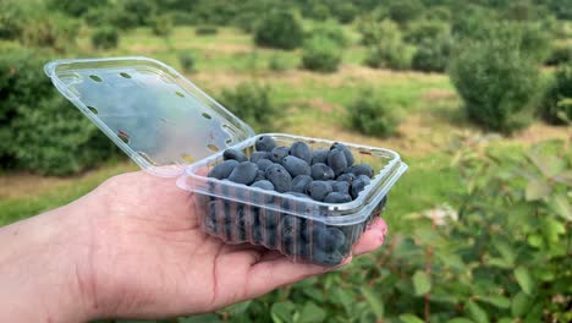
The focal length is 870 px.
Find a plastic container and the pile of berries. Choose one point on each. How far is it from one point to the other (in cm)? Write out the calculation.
Plastic container: pixel (199, 146), depth ≈ 52.4 cm
Pile of berries: pixel (289, 180), depth ≈ 44.9 cm
Difference across the image ≈ 5.7 cm
Depth difference = 52.4 - 44.9 = 7.5 cm
Distance = √(difference across the image² + depth difference²) = √(5.7² + 7.5²) = 9.4 cm
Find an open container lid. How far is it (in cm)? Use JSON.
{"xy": [149, 111], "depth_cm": 51.3}
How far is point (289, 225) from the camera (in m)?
0.428
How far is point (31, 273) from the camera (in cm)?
41.6
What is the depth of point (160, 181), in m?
0.492
